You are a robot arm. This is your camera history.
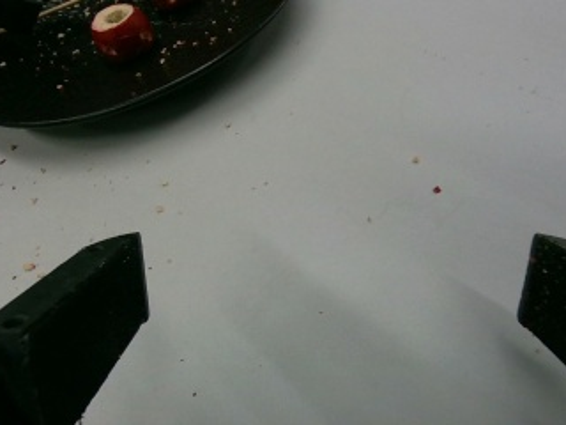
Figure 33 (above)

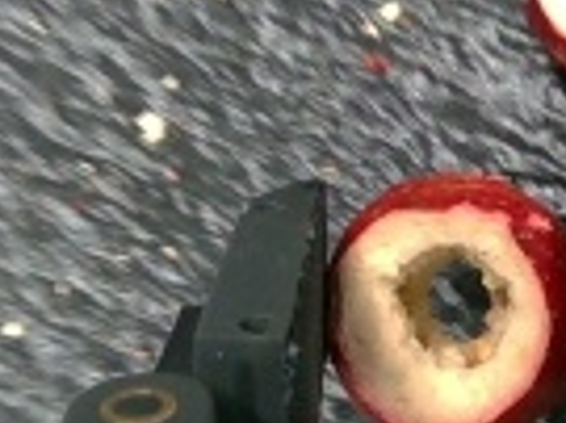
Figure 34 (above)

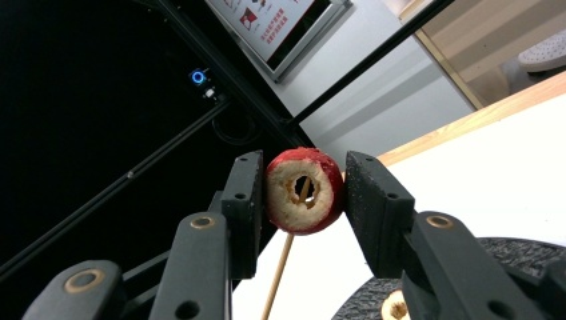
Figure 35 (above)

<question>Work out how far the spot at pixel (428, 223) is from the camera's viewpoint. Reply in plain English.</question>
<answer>I'd estimate 6.7 centimetres.</answer>
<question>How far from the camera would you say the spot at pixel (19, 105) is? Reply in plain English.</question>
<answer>Roughly 105.3 centimetres.</answer>
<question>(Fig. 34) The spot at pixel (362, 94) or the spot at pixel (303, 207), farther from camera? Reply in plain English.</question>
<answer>The spot at pixel (362, 94) is more distant.</answer>
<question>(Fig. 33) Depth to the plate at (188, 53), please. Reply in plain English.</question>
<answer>That's 19.8 centimetres.</answer>
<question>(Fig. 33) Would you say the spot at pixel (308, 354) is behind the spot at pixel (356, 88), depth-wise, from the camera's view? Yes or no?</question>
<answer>no</answer>
